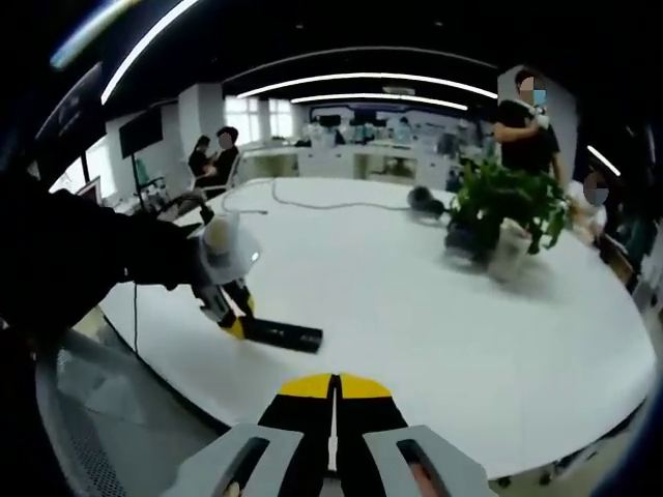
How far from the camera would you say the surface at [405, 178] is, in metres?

2.799 m.

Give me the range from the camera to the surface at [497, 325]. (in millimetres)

312 mm.

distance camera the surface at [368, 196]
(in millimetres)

876 mm.

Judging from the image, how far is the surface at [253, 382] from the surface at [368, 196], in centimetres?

80.9 cm.

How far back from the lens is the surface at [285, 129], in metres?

4.500 m.

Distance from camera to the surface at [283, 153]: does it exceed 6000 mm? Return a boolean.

False

